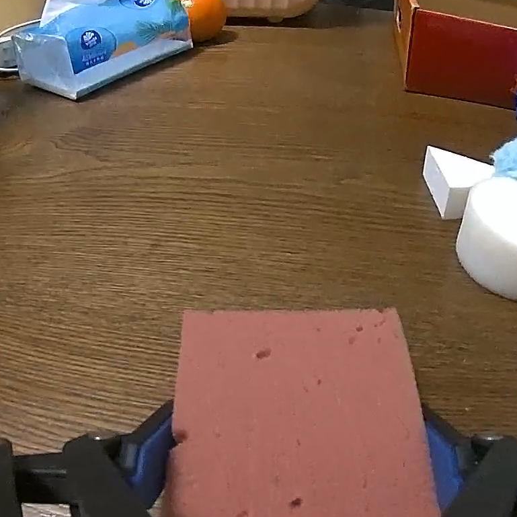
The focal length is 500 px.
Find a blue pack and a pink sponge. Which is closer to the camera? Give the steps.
Blue pack: at (90, 45), depth ~ 32.9 cm
Pink sponge: at (299, 424), depth ~ 12.6 cm
Compare the depths: 12.6 < 32.9
Closer to the camera: pink sponge
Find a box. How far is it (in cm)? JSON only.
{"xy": [467, 42], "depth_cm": 33.4}
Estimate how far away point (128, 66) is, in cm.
37.4
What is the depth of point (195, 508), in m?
0.11
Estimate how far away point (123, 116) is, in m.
0.33
